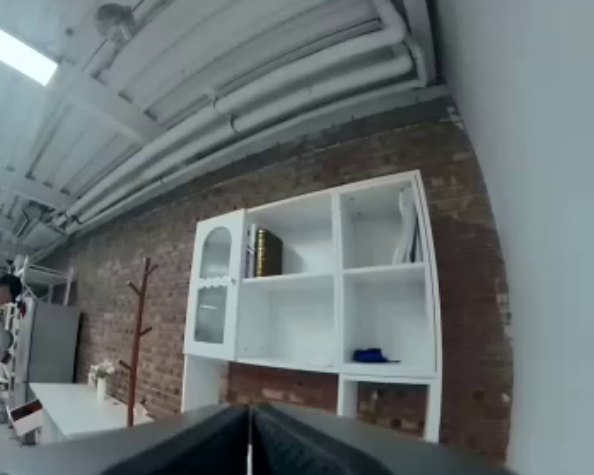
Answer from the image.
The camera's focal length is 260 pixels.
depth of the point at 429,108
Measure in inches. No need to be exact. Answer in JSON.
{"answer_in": 52}
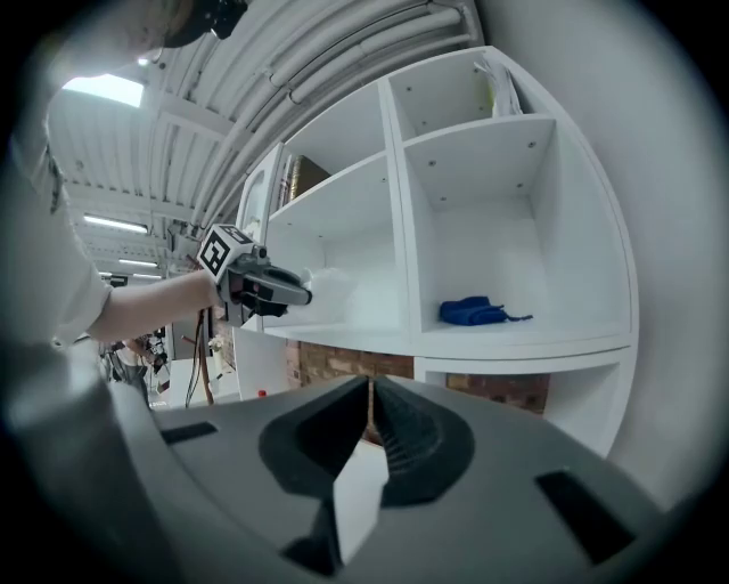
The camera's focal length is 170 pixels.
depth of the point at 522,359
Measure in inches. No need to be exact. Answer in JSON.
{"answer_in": 6}
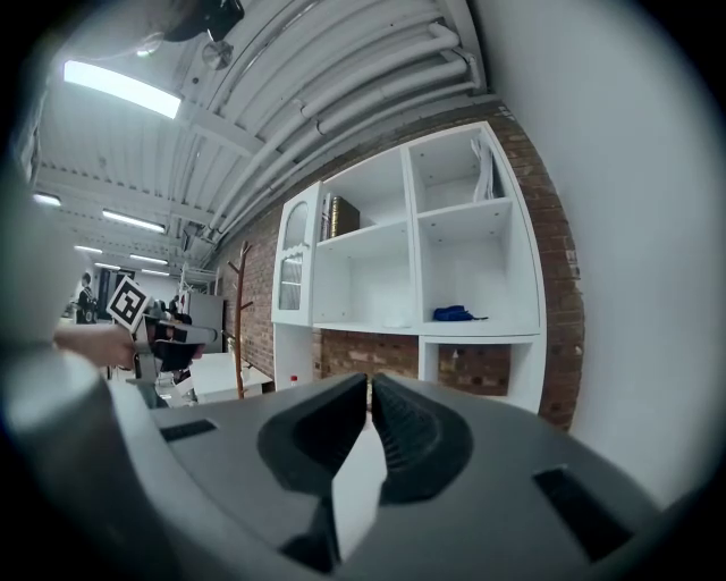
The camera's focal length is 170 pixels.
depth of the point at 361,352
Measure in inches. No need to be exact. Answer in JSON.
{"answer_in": 34}
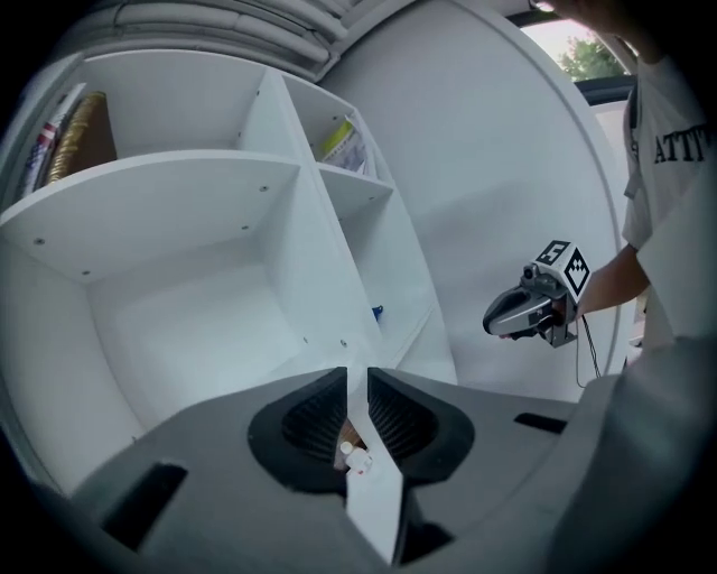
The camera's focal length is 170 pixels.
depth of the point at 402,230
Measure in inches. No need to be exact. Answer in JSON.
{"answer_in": 17}
